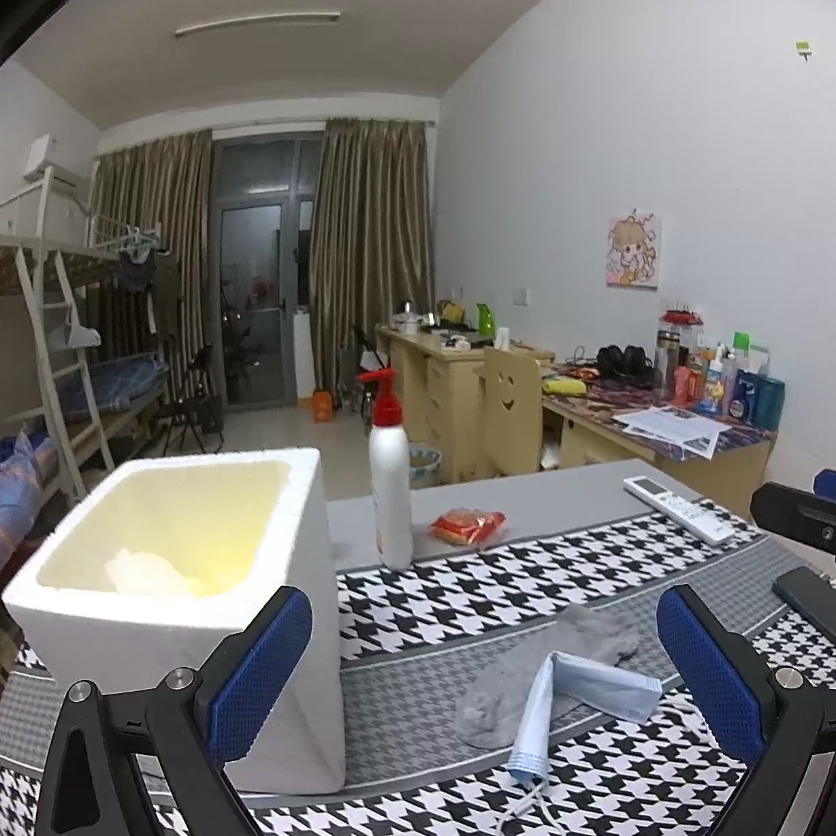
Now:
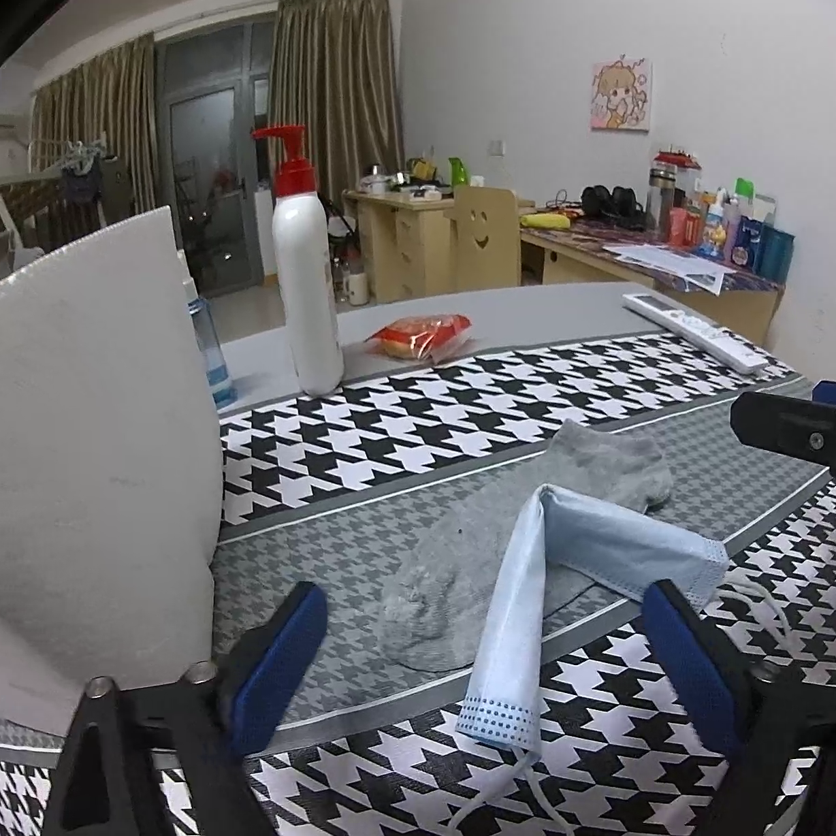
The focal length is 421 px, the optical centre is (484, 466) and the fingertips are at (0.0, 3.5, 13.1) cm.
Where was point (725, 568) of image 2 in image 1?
[664, 694]
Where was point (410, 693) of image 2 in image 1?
[474, 760]
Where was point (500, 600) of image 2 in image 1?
[529, 707]
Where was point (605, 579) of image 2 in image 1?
[588, 701]
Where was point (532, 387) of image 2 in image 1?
[549, 572]
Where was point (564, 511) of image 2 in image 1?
[565, 665]
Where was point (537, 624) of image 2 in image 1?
[547, 722]
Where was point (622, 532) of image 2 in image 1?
[600, 675]
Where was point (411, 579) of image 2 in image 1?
[476, 698]
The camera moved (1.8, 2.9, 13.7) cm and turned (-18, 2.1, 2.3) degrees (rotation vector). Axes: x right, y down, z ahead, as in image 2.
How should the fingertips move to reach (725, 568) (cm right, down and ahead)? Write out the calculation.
Same point in image 1: (664, 694)
Lens distortion: too large to triangulate
Depth ≈ 15.0 cm
Right of the camera ≈ 10.0 cm
Down from the camera ≈ 4.2 cm
Offset = (right, down, depth) - fingertips = (10.0, 4.2, 15.0) - (0.0, 3.5, 13.1) = (10.0, 0.7, 1.9) cm
Would the fingertips close on that exact spot? no
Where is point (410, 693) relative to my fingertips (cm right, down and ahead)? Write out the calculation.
Same point in image 1: (474, 760)
Lens distortion: too large to triangulate
Depth ≈ 14.0 cm
Right of the camera ≈ -2.8 cm
Down from the camera ≈ 8.5 cm
Offset = (right, down, depth) - fingertips = (-2.8, 8.5, 14.0) - (0.0, 3.5, 13.1) = (-2.8, 5.0, 0.9) cm
Would the fingertips close on that exact spot? no
